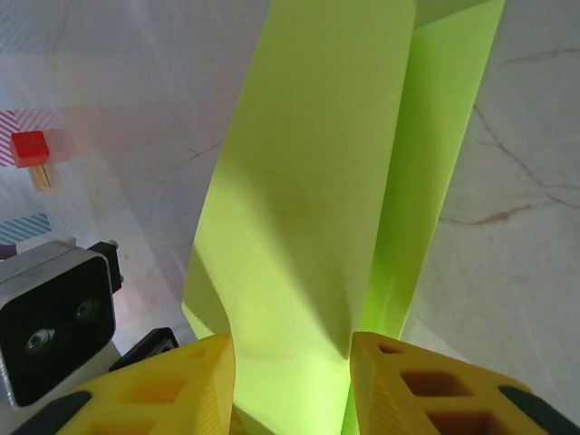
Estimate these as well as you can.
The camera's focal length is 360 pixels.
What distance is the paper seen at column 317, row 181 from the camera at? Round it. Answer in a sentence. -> It's about 8 centimeters away.
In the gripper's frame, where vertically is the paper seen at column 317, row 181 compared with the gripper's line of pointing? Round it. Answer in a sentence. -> Shift 4 centimeters up to line up.
